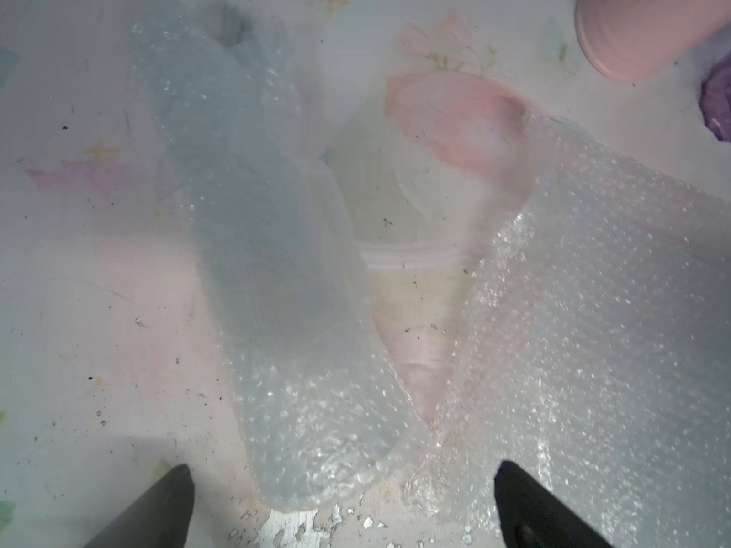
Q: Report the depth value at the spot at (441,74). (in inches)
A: 10.1 inches
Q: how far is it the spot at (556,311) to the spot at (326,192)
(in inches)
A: 8.0 inches
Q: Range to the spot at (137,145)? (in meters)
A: 0.211 meters
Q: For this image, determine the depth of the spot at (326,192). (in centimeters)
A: 23.3 centimeters
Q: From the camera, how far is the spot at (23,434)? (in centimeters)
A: 18.4 centimeters
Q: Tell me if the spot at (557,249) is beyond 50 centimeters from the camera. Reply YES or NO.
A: NO
